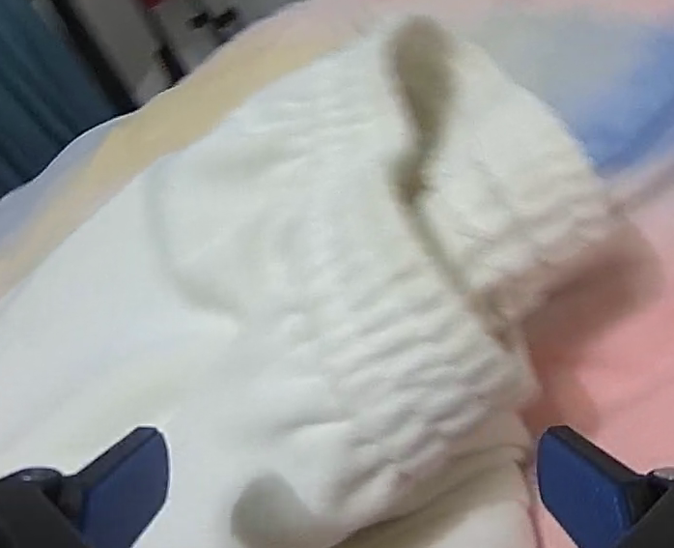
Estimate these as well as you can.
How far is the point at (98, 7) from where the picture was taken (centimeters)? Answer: 116.5
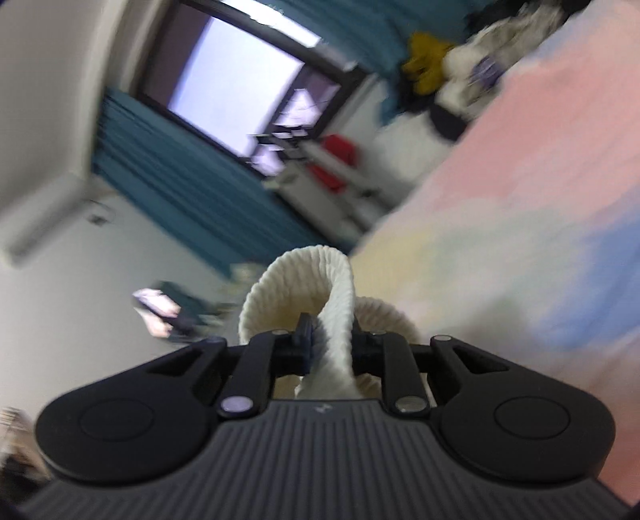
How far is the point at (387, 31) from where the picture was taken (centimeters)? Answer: 115.3
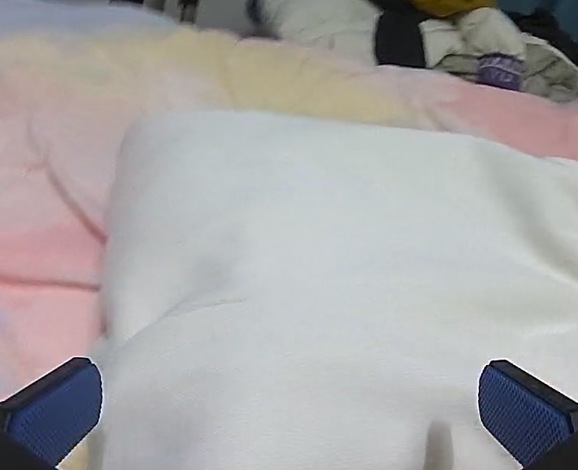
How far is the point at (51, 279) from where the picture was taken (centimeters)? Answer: 35.1
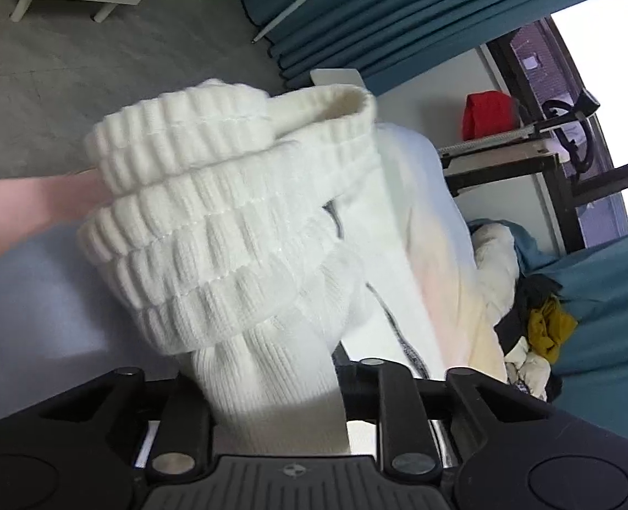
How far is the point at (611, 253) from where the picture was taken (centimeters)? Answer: 145.2
